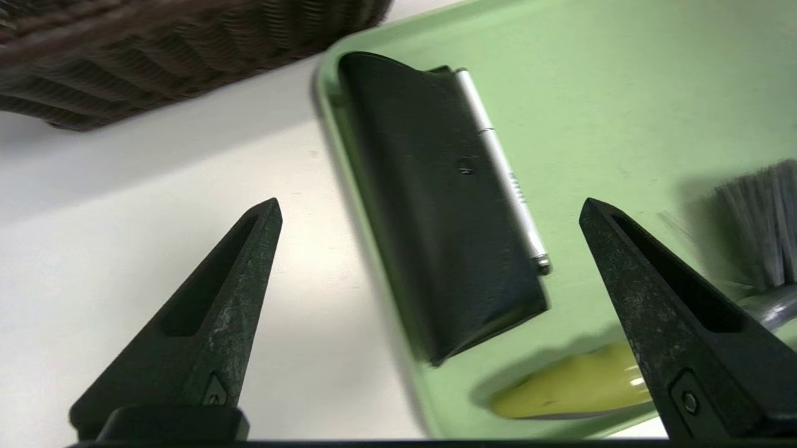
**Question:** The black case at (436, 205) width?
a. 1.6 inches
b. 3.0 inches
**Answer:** b

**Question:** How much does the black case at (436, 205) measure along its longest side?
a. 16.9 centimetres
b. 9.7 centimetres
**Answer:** a

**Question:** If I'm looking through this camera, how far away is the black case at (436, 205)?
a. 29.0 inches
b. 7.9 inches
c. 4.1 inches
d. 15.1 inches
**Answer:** b

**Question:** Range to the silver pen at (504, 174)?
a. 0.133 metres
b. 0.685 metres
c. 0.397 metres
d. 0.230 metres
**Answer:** d

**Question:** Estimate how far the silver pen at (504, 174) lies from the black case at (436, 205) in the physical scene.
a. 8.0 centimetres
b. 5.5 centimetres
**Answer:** b

